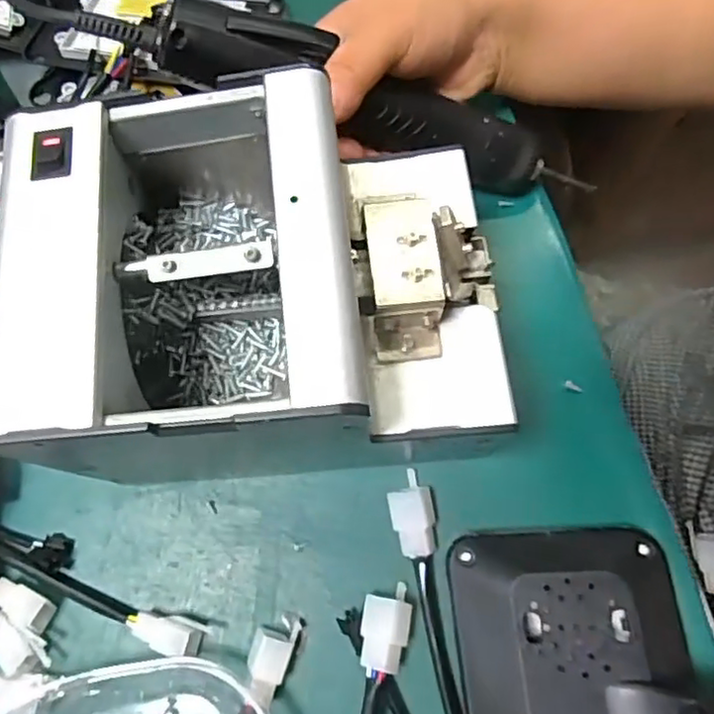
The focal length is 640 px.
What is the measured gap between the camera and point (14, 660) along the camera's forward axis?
0.287 meters

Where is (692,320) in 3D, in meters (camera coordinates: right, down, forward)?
(0.245, -0.031, 0.527)

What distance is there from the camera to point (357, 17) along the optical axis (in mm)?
292

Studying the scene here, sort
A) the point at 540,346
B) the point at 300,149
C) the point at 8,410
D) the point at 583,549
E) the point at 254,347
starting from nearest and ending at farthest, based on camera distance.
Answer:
the point at 8,410, the point at 300,149, the point at 254,347, the point at 583,549, the point at 540,346

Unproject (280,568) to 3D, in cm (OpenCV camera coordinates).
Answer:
(-4.0, 10.2, 31.6)

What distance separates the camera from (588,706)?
27.6cm

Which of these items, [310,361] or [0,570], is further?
[0,570]

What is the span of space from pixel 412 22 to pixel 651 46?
0.129m

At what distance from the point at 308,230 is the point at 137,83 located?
250 millimetres

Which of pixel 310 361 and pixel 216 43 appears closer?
pixel 310 361

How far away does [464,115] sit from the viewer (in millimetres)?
325

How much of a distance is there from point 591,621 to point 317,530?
0.120 m

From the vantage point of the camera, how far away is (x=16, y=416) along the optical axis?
0.614ft

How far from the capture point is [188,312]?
0.857 feet

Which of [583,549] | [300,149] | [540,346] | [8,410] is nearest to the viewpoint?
[8,410]

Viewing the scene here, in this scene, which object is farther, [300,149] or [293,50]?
[293,50]

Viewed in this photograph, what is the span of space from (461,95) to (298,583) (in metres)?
0.258

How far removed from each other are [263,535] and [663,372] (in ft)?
1.112

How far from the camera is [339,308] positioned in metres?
0.198

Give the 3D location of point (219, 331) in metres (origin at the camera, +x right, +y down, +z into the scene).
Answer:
(-0.063, -0.012, 0.278)

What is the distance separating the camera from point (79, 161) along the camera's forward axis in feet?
0.689

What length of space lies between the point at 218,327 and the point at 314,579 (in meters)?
0.131

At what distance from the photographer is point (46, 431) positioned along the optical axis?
0.185 metres
